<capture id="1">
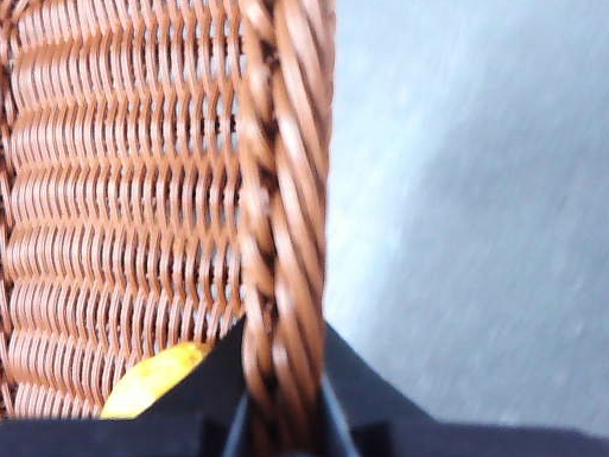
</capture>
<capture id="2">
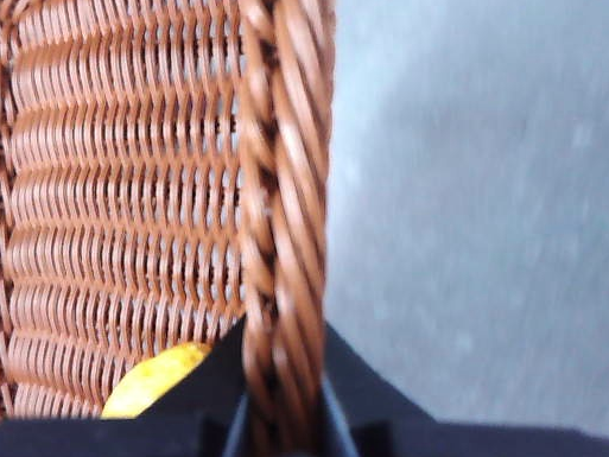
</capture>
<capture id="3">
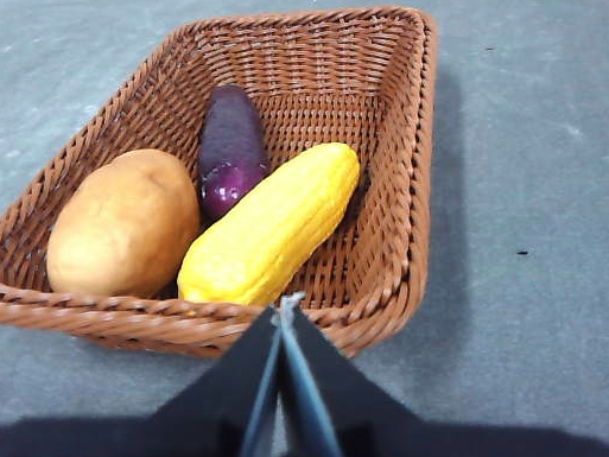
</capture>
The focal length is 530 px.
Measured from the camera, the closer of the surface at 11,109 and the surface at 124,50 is the surface at 11,109.
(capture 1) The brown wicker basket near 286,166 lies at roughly 8.6 cm from the camera.
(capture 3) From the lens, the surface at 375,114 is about 37.9 cm away.
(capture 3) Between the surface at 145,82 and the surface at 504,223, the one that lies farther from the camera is the surface at 145,82.
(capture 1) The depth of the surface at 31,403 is 22.2 cm.
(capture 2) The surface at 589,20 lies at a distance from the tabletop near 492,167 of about 15.1 cm.
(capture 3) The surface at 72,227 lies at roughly 22.8 cm from the camera.
